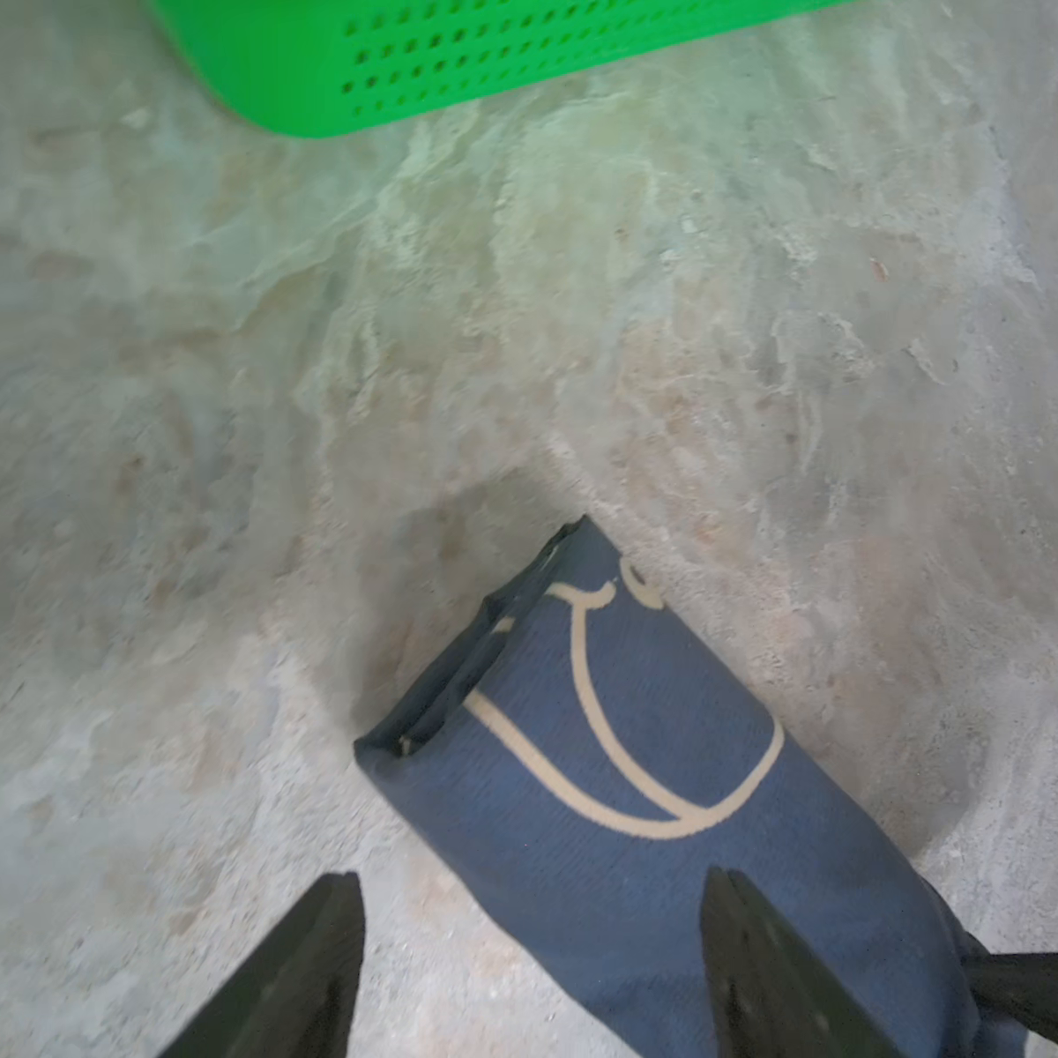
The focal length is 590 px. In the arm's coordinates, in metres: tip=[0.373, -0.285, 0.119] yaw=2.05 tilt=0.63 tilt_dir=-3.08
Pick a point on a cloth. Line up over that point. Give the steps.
Cloth: at (580, 758)
Where the gripper would land: (480, 770)
Error right in the picture: about 0.028 m
Error up in the picture: about 0.001 m
Picture right, in the arm's axes = (cos(yaw), sin(yaw)) = (cos(2.05), sin(2.05)) = (-0.461, 0.887)
Picture up, in the arm's axes = (-sin(yaw), cos(yaw)) = (-0.887, -0.461)
Move = error right * picture right + error up * picture up = 0.028 * (-0.461, 0.887) + 0.001 * (-0.887, -0.461) = (-0.014, 0.024) m
Goal = tip + move = (0.373, -0.285) + (-0.014, 0.024) = (0.359, -0.261) m
Distance to move = sqrt((-0.014)^2 + 0.024^2) = 0.028 m
Lined up before moving (within 0.02 m)? 0.028 >= 0.02, so no
